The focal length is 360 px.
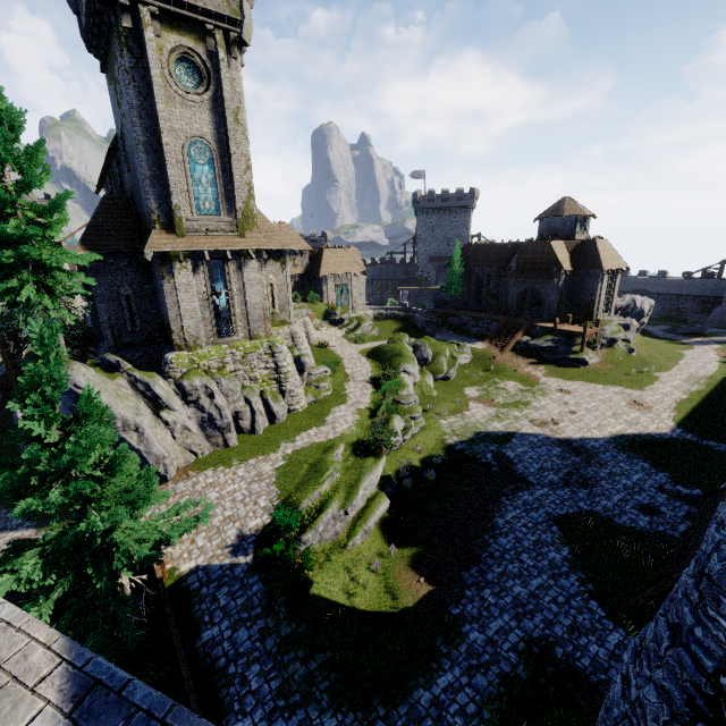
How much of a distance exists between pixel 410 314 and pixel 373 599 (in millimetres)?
41540

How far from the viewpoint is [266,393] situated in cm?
2338

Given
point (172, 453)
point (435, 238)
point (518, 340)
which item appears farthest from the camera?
point (435, 238)

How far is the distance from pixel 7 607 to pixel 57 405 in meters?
8.23

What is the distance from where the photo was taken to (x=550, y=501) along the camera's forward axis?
1922 cm

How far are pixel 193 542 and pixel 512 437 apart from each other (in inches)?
795

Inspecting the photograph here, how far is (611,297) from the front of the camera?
43312mm

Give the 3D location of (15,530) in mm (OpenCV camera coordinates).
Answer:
(-18213, 8765, 19016)

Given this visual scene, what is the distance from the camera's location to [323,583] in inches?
544

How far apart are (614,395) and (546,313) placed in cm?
1395

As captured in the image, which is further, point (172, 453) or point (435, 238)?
point (435, 238)

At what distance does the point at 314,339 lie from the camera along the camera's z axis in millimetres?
36938

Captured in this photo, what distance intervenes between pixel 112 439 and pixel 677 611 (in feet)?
46.8

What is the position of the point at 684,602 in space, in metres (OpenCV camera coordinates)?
(5.22, 3.90, 5.89)

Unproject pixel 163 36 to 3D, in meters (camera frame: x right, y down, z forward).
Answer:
(-9.66, -15.82, 17.61)

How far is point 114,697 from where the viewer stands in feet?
7.32

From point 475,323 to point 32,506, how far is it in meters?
43.9

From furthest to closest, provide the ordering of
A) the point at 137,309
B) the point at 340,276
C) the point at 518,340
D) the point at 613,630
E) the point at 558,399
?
1. the point at 340,276
2. the point at 518,340
3. the point at 558,399
4. the point at 137,309
5. the point at 613,630

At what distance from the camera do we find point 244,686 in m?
11.2

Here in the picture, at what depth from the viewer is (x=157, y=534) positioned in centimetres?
1106

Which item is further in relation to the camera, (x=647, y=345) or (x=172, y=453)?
(x=647, y=345)

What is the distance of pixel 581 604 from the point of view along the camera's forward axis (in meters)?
13.8

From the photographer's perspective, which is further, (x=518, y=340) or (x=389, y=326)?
(x=389, y=326)
